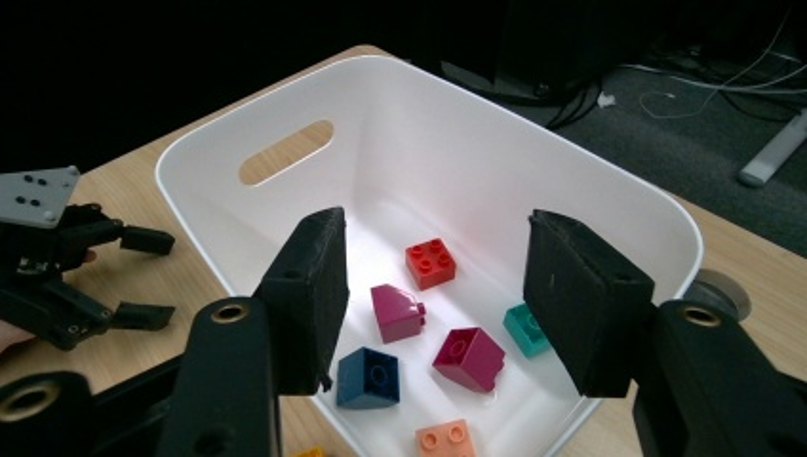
How wide does the magenta sloped brick at column 398, row 313 measure? Use a full sentence.
The breadth of the magenta sloped brick at column 398, row 313 is about 0.034m.
Which has the larger depth value, the red brick at column 431, row 263 or the navy brick at column 372, row 376? Use a full sentence.
As for the red brick at column 431, row 263 and the navy brick at column 372, row 376, the farther away is the red brick.
Straight-line distance, the teal brick at column 524, row 332 to the dark magenta brick at column 469, row 358? Use a full sentence.
The dark magenta brick at column 469, row 358 lies at a distance from the teal brick at column 524, row 332 of about 0.046m.
Depth reading at the teal brick at column 524, row 332? Use a full sentence.
Seen from the camera, the teal brick at column 524, row 332 lies at a depth of 0.286m.
How wide do my fingers need to spread to hold the dark magenta brick at column 469, row 358? Use a full sentence.
Width-wise, the dark magenta brick at column 469, row 358 comes in at 0.041m.
the red brick at column 431, row 263 how wide
Use a full sentence.
From the image, the width of the red brick at column 431, row 263 is estimated at 0.037m.
